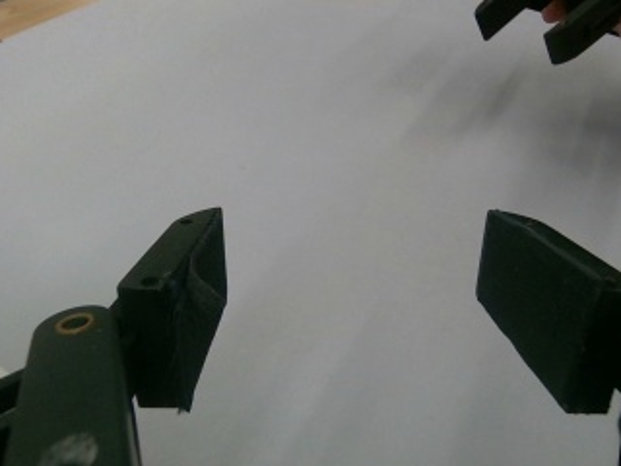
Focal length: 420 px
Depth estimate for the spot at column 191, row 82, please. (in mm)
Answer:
339 mm from the camera.
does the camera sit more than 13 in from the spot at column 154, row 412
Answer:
No
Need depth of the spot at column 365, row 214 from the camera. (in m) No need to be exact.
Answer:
The depth is 0.27 m.
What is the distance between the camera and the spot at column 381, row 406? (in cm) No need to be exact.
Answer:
Roughly 20 cm.
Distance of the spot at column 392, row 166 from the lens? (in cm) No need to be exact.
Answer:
Estimated at 30 cm.
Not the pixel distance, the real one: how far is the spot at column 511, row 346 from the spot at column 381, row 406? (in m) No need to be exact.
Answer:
It comes to 0.08 m.
